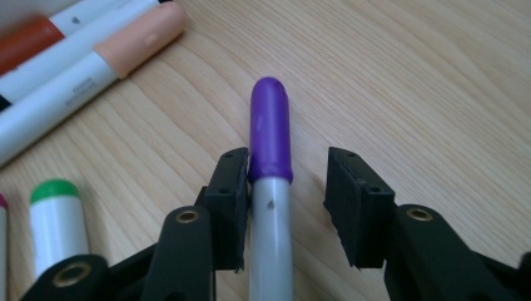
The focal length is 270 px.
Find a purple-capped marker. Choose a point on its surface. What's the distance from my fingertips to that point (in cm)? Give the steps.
Where the fingertips would meet: pixel (286, 166), depth ≈ 11.2 cm
Purple-capped marker: pixel (269, 174), depth ≈ 8.6 cm
Ahead = object depth - fingertip depth = 8.6 - 11.2 = -2.6 cm
Right of the fingertips ≈ -0.7 cm
Down from the fingertips ≈ 0.1 cm
Straight-line distance = √(ahead² + right² + down²) = √((-2.6)² + (-0.7)² + 0.1²) = 2.7 cm
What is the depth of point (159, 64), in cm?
13.7
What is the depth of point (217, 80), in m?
0.134
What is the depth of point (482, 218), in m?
0.109
